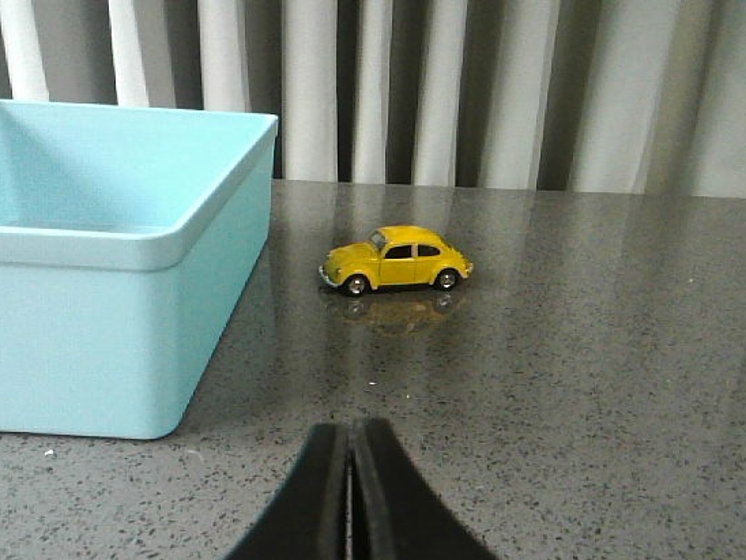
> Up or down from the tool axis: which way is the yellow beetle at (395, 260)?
Down
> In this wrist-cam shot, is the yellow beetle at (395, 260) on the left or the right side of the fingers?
Right
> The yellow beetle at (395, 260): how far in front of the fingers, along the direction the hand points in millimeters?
350 millimetres
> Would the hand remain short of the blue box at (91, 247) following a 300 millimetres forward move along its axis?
No
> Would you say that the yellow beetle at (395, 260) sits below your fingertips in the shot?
No
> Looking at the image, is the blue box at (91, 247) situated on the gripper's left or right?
Left
